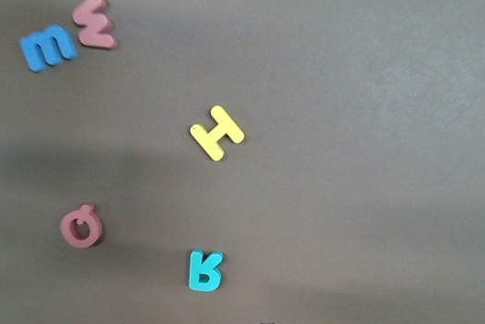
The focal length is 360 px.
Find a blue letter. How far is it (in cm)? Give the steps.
Position in the image: (201, 268)
Edges: (190, 270), (220, 271)
Size in the image = √((220 − 190)² + (271 − 270)²) = 30 px
Physical size ≈ 2.5 cm
Distance from the camera = focal length × physical size / size in the image = 360 × 2.5 / 30 = 30.0 cm
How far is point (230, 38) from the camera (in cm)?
25.6
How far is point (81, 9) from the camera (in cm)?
25.5
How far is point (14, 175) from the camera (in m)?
0.299
